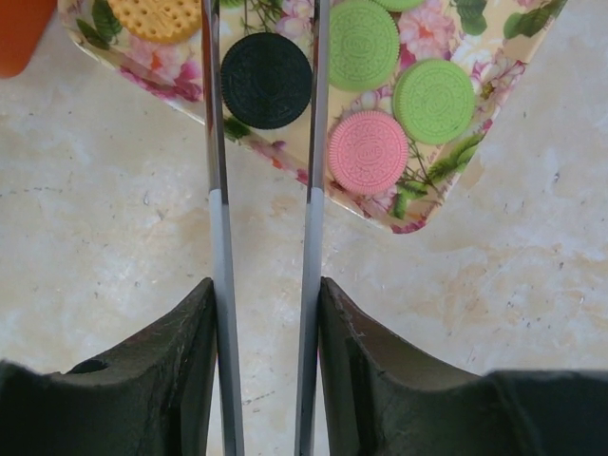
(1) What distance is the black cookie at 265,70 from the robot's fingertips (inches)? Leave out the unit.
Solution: 4.3
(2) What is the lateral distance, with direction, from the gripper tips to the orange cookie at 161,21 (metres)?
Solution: 0.052 left
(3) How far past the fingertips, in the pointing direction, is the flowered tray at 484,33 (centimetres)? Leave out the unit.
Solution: 14.7
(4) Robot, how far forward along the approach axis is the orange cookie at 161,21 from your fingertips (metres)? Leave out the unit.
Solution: 0.118
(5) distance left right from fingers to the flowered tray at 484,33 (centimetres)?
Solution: 11.6 right
